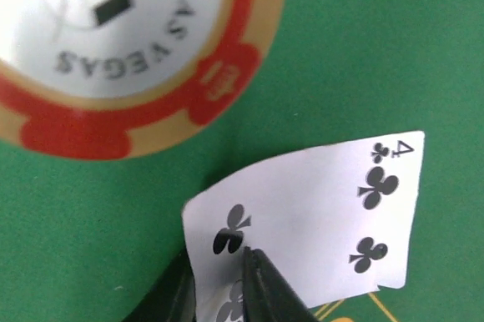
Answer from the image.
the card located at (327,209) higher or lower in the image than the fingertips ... higher
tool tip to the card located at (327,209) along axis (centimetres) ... 1.4
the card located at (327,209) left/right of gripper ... right
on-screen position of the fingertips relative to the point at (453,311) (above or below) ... above
